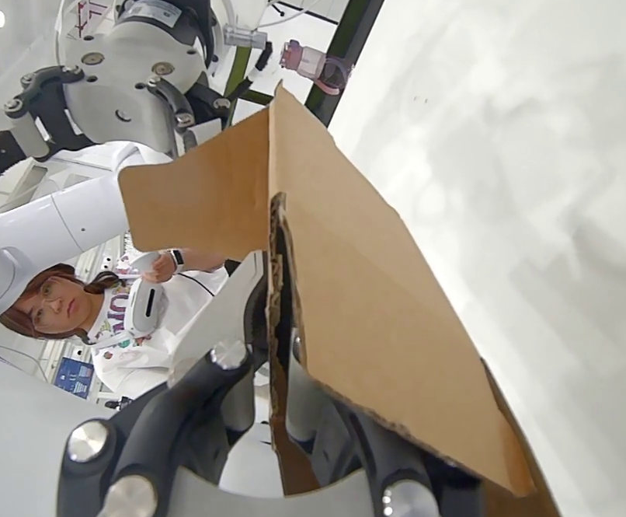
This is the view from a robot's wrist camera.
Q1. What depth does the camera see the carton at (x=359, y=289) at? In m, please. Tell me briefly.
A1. The camera sees the carton at (x=359, y=289) at a depth of 0.089 meters.

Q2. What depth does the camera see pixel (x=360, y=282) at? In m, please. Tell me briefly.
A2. The camera sees pixel (x=360, y=282) at a depth of 0.091 meters.

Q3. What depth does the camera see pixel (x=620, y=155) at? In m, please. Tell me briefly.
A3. The camera sees pixel (x=620, y=155) at a depth of 0.193 meters.

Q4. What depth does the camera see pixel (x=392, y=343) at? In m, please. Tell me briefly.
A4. The camera sees pixel (x=392, y=343) at a depth of 0.083 meters.

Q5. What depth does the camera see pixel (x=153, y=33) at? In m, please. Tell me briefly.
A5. The camera sees pixel (x=153, y=33) at a depth of 0.190 meters.

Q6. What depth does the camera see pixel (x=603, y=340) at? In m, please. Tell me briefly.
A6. The camera sees pixel (x=603, y=340) at a depth of 0.193 meters.

